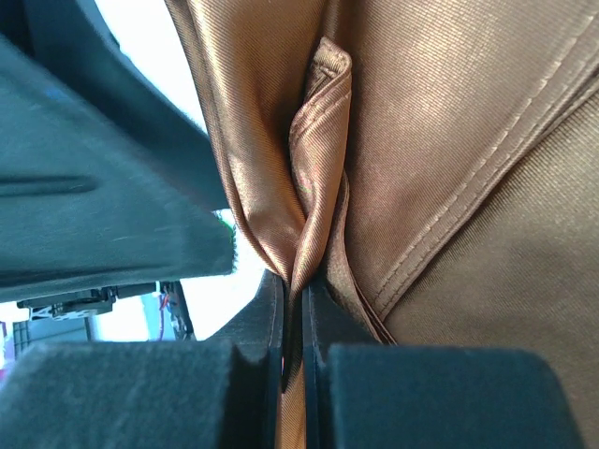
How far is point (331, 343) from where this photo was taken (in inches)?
2.95

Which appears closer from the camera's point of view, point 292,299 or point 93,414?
point 93,414

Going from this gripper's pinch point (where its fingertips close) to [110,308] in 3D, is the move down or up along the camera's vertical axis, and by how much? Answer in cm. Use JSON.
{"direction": "down", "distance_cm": 7.3}

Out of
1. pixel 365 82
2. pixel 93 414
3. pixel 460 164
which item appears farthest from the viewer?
pixel 365 82

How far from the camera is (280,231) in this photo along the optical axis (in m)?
0.121

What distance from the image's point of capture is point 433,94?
9.1 centimetres

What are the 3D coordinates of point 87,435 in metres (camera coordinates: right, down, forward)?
(-0.017, 0.017, 0.029)

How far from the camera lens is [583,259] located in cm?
6.9

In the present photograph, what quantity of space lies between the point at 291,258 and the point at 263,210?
19 mm

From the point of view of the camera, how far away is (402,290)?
0.107 metres

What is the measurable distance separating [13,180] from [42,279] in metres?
0.024

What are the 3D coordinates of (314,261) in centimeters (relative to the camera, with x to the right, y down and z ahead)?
(0.5, 1.0, 11.6)

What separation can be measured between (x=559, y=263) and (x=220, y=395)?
7.1cm

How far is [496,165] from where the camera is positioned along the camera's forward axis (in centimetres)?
8.1

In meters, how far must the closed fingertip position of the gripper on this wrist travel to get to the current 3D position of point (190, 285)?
0.243

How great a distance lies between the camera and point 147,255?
0.291ft

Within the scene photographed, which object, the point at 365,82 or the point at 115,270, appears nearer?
the point at 115,270

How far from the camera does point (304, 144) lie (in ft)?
0.354

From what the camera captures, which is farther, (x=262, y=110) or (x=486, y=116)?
(x=262, y=110)

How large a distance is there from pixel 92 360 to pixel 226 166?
92 mm

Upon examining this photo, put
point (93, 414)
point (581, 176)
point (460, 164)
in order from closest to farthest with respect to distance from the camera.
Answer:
point (93, 414) < point (581, 176) < point (460, 164)

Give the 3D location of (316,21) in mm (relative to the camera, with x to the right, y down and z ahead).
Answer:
(5, -59, 104)

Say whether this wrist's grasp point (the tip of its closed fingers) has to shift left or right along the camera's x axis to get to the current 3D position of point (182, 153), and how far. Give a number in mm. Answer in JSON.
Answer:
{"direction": "left", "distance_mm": 43}

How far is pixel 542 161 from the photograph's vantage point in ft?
0.239

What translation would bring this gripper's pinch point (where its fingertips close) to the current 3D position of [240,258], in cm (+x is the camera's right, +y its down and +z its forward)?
(-3.6, 0.0, 8.1)

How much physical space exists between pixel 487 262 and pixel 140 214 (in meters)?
0.082
